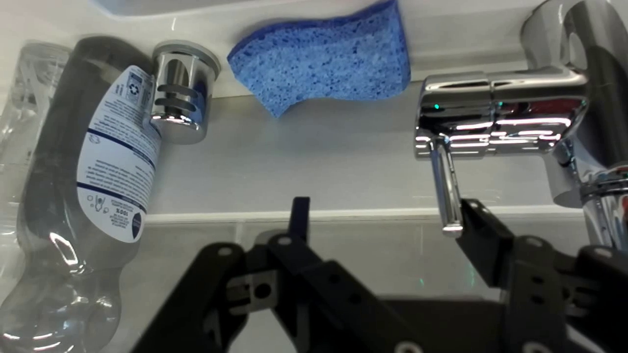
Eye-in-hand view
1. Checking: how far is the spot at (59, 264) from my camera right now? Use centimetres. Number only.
19.9
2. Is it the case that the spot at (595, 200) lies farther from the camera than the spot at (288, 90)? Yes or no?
no
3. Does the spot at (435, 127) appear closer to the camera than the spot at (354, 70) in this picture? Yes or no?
yes
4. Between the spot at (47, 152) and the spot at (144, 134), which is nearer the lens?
spot at (47, 152)
